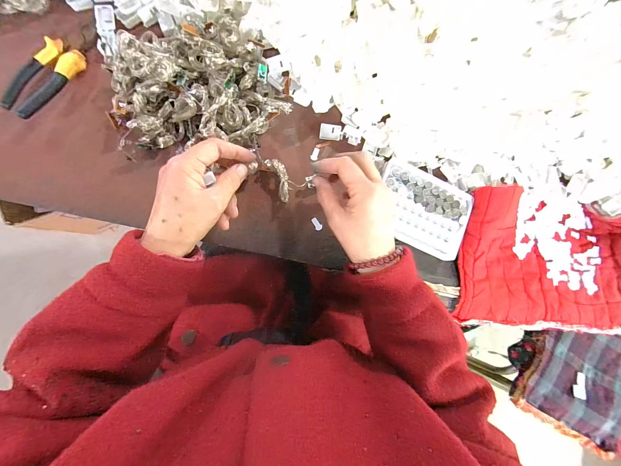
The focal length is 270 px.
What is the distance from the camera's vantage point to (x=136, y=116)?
30.8cm

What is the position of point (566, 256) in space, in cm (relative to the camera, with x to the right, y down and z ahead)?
(37.8, 3.5, 40.0)

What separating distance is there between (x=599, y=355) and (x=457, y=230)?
2.219ft

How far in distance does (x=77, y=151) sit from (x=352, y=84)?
0.35 metres

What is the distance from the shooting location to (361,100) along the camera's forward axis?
0.35 metres

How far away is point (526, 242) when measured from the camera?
0.39 m

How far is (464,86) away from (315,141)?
207mm

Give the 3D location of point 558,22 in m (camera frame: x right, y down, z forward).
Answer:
(0.320, -0.271, 0.349)

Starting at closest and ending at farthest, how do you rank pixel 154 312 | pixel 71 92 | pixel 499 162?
1. pixel 154 312
2. pixel 71 92
3. pixel 499 162

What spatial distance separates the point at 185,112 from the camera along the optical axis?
0.32 metres

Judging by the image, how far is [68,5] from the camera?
0.32 m

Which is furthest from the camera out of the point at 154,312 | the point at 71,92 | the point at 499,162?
the point at 499,162

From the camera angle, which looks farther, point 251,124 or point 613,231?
point 613,231

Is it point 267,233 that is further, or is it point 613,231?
point 613,231

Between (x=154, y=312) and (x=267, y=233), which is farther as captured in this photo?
(x=267, y=233)

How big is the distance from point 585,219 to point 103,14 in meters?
0.71

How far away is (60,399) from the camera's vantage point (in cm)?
21.4

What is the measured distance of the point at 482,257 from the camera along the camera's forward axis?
0.37 metres

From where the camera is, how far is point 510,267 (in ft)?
1.26

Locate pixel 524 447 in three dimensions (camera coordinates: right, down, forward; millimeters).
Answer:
(1002, 1009, 1268)

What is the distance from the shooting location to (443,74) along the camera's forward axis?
13.57 inches

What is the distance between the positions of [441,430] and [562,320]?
1.055 ft

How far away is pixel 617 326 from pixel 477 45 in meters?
0.46
